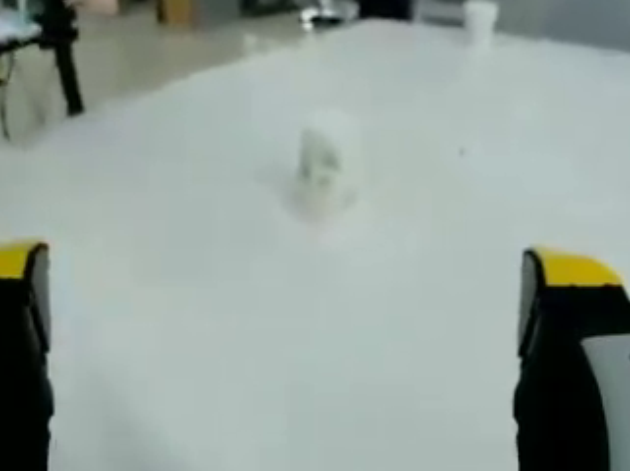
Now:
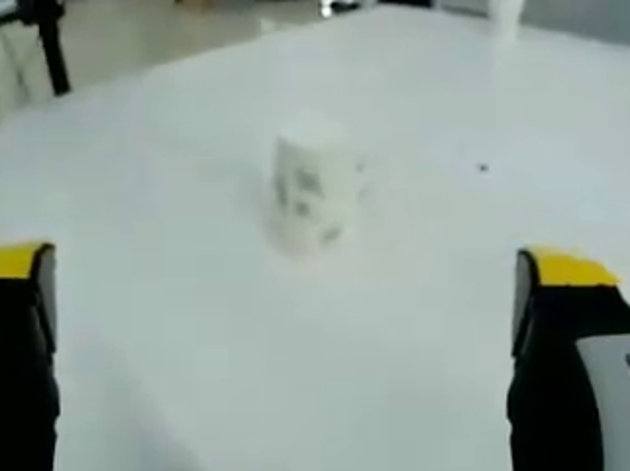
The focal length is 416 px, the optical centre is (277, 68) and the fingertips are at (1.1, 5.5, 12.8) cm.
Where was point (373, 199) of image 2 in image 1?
[367, 203]
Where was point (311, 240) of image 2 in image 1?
[310, 245]
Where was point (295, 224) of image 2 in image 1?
[296, 230]
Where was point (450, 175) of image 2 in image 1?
[437, 178]
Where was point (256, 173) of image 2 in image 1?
[260, 182]
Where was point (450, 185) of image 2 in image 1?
[438, 187]
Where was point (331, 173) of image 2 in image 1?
[329, 180]
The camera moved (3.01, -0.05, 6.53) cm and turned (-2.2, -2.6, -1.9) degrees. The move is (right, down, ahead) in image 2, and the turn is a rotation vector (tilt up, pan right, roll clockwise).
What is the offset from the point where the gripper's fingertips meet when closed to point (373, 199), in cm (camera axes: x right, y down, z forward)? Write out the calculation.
Match in image 1: (367, 203)
Lens distortion: small
With the camera's turn undone = (367, 203) rotated by (2.2, 2.6, 1.9) degrees = (381, 190)
Shift in y = 190 - 199 = -9 px, too small to triangulate
Estimated depth ≈ 30.2 cm
Right of the camera ≈ 7.4 cm
Down from the camera ≈ 10.0 cm
Offset = (right, down, depth) - fingertips = (7.4, 10.0, 30.2) - (1.1, 5.5, 12.8) = (6.3, 4.5, 17.4) cm
Between the fingers? no
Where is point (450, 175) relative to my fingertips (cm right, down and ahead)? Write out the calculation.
Match in image 1: (437, 178)
Lens distortion: too large to triangulate
Estimated depth ≈ 32.0 cm
Right of the camera ≈ 14.5 cm
Down from the camera ≈ 9.0 cm
Offset = (right, down, depth) - fingertips = (14.5, 9.0, 32.0) - (1.1, 5.5, 12.8) = (13.4, 3.5, 19.2) cm
Between the fingers? no
